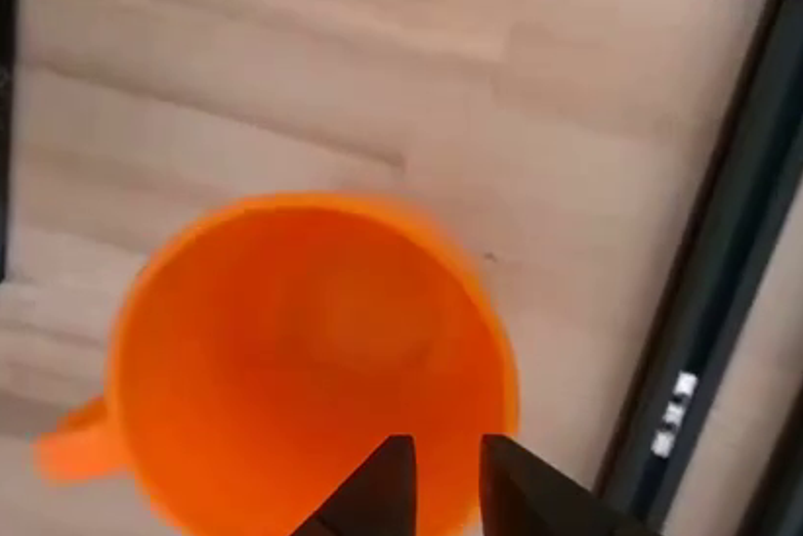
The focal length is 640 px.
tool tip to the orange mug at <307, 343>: 0.120 m
